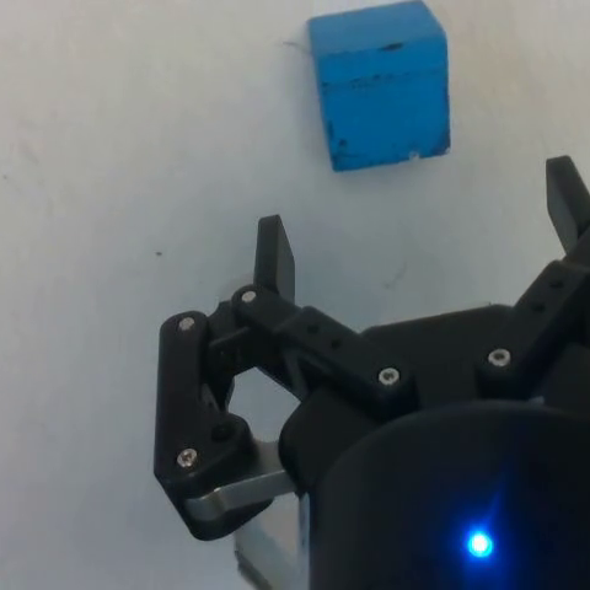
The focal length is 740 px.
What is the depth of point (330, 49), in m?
0.29
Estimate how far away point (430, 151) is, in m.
0.31
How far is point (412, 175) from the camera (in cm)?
36.7
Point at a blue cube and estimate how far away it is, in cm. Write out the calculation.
Location: (380, 84)
Opposite edges: (320, 95), (447, 74)
Apparent size = √((447 - 320)² + (95 - 74)²) = 129 px
Physical size ≈ 4.9 cm
Distance from the camera = focal length · physical size / apparent size = 740 · 4.9 / 129 = 28.1 cm
